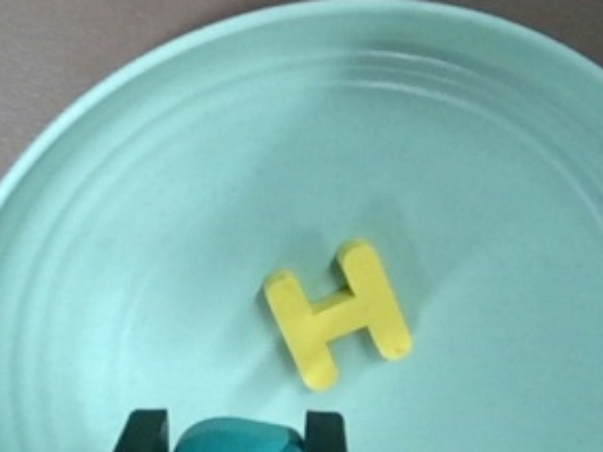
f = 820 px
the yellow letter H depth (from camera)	0.205m
